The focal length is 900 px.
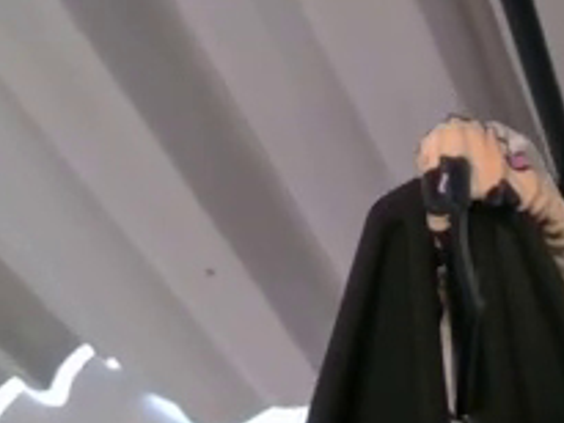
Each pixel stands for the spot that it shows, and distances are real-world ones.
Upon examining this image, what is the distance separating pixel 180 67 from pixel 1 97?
0.231 m

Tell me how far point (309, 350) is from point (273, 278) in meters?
0.165

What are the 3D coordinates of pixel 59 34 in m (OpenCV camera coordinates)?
(-0.250, -0.201, 1.047)

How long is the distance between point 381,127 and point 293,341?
453 millimetres

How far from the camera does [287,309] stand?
1379mm

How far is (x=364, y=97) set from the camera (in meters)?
1.082

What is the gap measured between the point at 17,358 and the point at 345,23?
1.055m

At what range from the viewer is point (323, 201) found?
4.005ft

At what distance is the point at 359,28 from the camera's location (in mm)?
1011

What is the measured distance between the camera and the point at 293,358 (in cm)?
144.8

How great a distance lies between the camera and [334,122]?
3.676ft

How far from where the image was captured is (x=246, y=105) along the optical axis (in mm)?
1112

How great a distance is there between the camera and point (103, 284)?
4.545ft

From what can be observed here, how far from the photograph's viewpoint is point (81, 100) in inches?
43.89

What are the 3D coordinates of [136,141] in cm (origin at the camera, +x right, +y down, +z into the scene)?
(-18.0, -8.8, 115.3)

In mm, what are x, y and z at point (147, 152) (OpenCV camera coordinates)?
(-167, -74, 1162)
